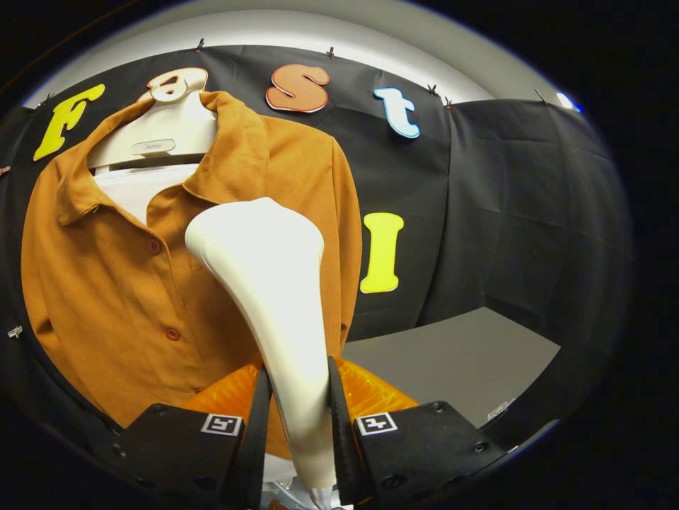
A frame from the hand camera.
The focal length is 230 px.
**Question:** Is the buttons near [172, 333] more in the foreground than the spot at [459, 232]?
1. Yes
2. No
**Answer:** 1. Yes

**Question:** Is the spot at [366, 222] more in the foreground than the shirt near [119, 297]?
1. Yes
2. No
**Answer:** 2. No

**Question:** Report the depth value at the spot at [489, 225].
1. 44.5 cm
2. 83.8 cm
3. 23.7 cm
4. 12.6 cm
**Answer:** 2. 83.8 cm

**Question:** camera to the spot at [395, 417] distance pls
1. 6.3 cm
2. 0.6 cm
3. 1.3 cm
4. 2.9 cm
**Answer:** 1. 6.3 cm

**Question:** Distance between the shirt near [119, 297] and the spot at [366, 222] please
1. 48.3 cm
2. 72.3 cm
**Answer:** 2. 72.3 cm

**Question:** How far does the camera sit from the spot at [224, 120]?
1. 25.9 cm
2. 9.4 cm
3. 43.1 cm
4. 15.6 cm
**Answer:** 4. 15.6 cm

